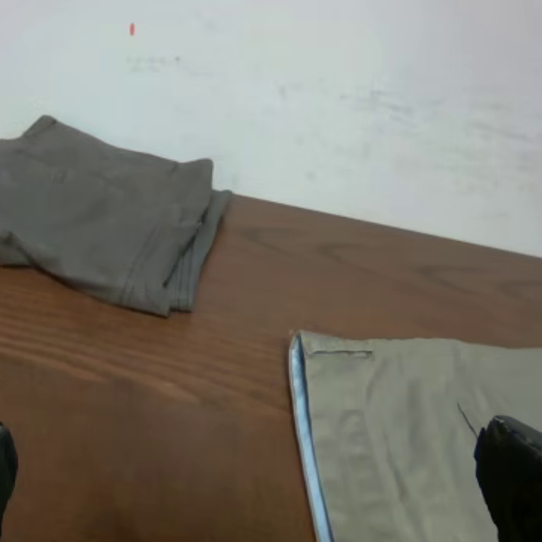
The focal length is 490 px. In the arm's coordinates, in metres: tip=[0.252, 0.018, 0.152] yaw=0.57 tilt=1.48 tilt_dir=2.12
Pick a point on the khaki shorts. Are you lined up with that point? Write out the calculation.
Khaki shorts: at (485, 407)
Going straight down, the gripper lands: below the picture
Gap right in the picture ≈ 0.210 m
Gap up in the picture ≈ 0.191 m
Picture right, in the arm's axes = (cos(yaw), sin(yaw)) = (cos(0.57), sin(0.57)) = (0.842, 0.540)
Picture up, in the arm's axes = (-sin(yaw), cos(yaw)) = (-0.540, 0.842)
Move = gap right × picture right + gap up × picture up = 0.210 × (0.842, 0.540) + 0.191 × (-0.540, 0.842) = (0.074, 0.274) m
New position = tip + move = (0.252, 0.018) + (0.074, 0.274) = (0.326, 0.292) m
Distance to move = √(0.074² + 0.274²) = 0.284 m
Lined up (within 0.02 m)? 0.284 ≥ 0.02, so no
